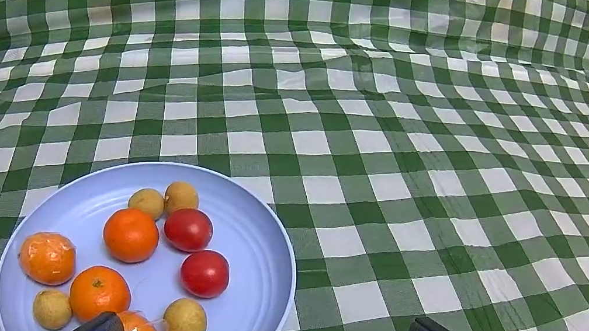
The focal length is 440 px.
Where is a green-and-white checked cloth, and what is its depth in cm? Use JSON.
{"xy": [394, 28], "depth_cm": 58.1}
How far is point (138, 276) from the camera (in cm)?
28.4
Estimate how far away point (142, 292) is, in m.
0.28
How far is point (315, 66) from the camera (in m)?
0.49
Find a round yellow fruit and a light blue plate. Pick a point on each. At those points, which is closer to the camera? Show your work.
Round yellow fruit: pixel (183, 318), depth ≈ 24.2 cm
Light blue plate: pixel (248, 315), depth ≈ 26.8 cm
Compare the depths: 24.2 < 26.8
Answer: round yellow fruit
